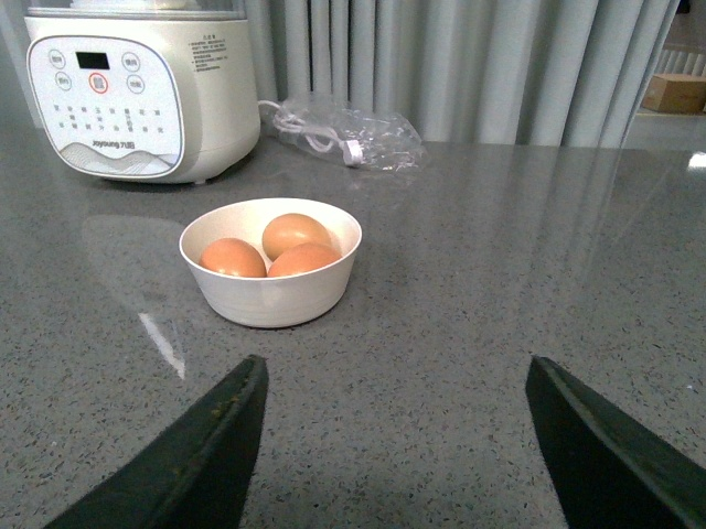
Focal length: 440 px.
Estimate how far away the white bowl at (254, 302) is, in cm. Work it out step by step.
True size ~ 9.7 cm
Edge pixels: (190, 268), (353, 257)
Size in the image = sqrt((353 - 190)**2 + (268 - 257)**2) = 163 px
Distance = focal length * true size / size in the image = 440 * 9.7 / 163 = 26.2 cm
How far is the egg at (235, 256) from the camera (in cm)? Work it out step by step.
True size ~ 4.0 cm
Edge pixels: (203, 251), (264, 261)
Size in the image = sqrt((264 - 203)**2 + (261 - 251)**2) = 62 px
Distance = focal length * true size / size in the image = 440 * 4.0 / 62 = 28.4 cm
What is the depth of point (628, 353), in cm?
26.7
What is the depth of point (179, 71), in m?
0.409
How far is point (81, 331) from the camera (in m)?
0.277
